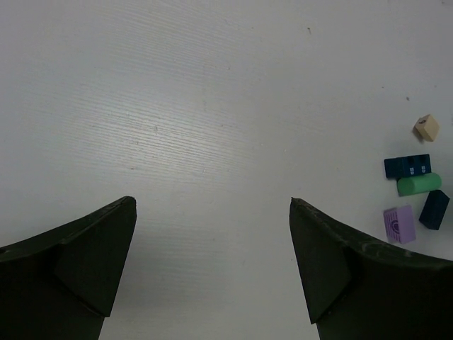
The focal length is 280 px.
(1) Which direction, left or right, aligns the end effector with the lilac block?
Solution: Right.
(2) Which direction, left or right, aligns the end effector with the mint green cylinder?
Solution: Right.
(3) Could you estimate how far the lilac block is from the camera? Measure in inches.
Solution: ~15.7 in.
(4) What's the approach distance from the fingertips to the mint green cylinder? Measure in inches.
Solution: ~6.5 in.
